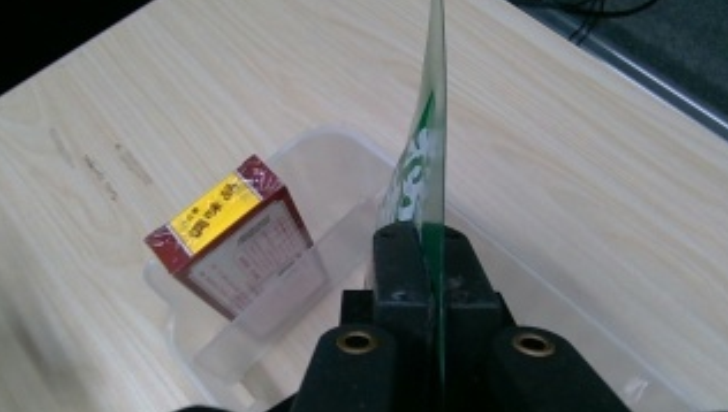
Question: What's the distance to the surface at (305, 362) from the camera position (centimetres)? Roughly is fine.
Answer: 30 centimetres

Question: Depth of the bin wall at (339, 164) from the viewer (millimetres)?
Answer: 280 millimetres

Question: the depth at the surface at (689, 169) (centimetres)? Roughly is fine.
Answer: 34 centimetres

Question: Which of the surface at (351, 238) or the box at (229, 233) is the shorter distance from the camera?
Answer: The box at (229, 233)

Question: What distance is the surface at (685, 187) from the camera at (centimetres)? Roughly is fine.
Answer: 33 centimetres

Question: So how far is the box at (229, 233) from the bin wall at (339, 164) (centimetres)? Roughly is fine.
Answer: 9 centimetres

